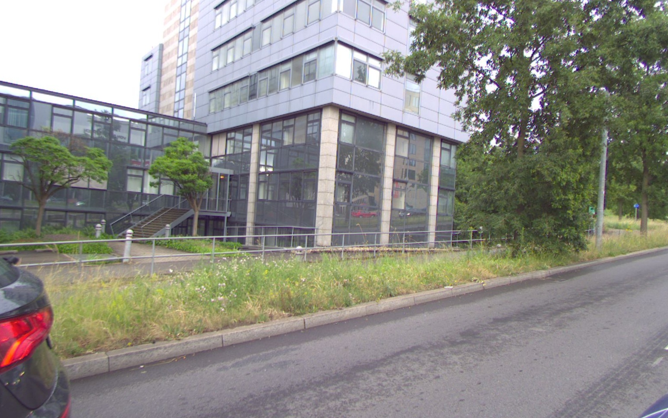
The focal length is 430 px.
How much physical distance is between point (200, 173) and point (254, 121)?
5.19m

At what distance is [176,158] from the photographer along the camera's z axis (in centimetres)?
2509

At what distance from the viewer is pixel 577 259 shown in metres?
13.6

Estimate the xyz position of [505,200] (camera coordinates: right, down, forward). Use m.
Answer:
(4.88, -0.24, 12.79)

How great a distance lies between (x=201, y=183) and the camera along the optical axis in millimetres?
24979

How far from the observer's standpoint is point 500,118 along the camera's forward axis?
1303 cm

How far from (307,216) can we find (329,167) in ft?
10.2

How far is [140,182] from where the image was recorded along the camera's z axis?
103 ft

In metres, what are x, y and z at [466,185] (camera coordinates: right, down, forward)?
(4.02, -0.71, 13.62)

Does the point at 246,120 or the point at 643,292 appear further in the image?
the point at 246,120

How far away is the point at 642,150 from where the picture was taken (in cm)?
2445

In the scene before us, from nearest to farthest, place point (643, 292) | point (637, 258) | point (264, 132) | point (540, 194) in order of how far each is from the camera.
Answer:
point (643, 292) < point (540, 194) < point (637, 258) < point (264, 132)

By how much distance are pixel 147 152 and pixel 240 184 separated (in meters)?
8.36

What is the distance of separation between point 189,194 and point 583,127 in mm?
20984

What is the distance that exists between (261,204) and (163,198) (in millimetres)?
8910

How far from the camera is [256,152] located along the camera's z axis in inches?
1162

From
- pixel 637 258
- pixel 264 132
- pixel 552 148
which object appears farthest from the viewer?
pixel 264 132

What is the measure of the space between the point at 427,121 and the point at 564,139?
54.0ft

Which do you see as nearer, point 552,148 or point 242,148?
point 552,148

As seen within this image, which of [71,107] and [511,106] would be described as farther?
[71,107]

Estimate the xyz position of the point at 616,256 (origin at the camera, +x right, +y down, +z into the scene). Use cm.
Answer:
(931, 153, 1512)

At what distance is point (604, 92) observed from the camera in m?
11.9

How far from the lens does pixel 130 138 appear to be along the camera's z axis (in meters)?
33.9
